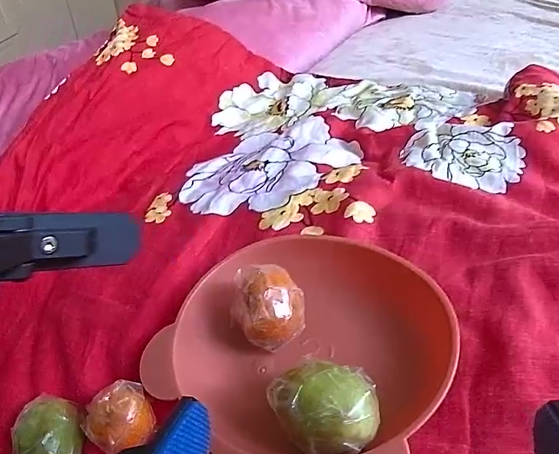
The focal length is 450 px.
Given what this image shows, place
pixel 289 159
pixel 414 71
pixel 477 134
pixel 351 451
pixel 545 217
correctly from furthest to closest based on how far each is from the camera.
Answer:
1. pixel 414 71
2. pixel 289 159
3. pixel 477 134
4. pixel 545 217
5. pixel 351 451

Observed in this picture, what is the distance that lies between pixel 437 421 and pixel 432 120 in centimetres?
33.1

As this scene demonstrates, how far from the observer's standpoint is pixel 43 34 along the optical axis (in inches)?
89.02

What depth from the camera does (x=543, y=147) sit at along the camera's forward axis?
1.063 ft

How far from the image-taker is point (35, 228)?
0.416 feet

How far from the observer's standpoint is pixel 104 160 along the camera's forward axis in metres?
0.463

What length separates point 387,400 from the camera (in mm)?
193

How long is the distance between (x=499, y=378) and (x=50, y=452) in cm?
23.8

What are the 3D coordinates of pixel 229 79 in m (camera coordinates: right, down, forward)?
(-0.067, -0.181, 0.535)

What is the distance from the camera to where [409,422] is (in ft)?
0.564

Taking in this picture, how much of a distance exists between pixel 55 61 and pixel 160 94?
0.187 m

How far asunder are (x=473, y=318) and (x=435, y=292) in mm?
29

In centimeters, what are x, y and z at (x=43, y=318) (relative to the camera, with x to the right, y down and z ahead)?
(-19.3, 6.5, 32.1)

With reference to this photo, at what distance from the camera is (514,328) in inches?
7.96

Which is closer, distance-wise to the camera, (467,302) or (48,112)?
(467,302)

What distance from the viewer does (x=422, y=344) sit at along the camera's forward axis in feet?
0.686

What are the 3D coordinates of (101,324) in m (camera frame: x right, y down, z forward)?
(-0.126, 0.063, 0.291)

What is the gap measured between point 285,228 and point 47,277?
0.758 feet

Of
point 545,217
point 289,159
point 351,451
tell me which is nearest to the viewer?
point 351,451

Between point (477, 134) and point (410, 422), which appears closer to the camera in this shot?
point (410, 422)

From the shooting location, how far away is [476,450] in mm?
160

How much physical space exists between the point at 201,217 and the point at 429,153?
18.9 cm

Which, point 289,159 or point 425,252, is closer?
point 425,252
